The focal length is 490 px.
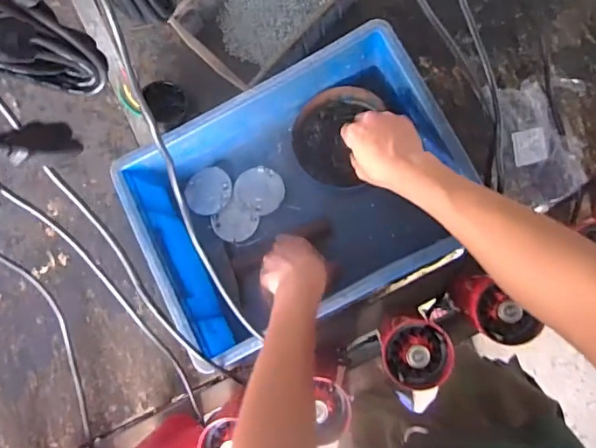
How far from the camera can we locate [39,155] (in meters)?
0.273

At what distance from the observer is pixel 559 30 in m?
0.726

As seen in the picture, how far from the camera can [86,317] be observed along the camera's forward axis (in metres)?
0.786

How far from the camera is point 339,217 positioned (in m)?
0.739

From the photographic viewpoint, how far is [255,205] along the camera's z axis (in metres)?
0.734

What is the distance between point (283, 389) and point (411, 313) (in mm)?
304

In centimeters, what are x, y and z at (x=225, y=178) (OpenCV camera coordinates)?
(-11.0, -7.0, 75.1)

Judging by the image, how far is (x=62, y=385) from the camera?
78.7cm

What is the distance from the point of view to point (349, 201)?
2.398ft

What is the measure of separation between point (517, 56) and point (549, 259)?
1.446 feet

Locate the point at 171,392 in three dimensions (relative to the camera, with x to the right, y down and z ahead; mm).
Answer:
(-195, 260, 761)

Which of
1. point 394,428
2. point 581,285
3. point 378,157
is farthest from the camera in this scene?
point 394,428

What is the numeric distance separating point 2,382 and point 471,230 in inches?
30.37

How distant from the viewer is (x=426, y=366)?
1.846 ft

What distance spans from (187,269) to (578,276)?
0.477 metres

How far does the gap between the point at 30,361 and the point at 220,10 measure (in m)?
0.647

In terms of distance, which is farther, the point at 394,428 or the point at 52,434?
the point at 52,434

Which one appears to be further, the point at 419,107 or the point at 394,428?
the point at 394,428

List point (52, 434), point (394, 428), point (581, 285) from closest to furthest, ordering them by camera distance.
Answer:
point (581, 285)
point (394, 428)
point (52, 434)

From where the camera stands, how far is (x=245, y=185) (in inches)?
29.56

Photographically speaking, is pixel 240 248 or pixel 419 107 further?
pixel 240 248

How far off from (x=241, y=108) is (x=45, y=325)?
483 mm

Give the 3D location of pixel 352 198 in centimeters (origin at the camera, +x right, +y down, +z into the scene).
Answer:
(8.1, -3.8, 72.9)
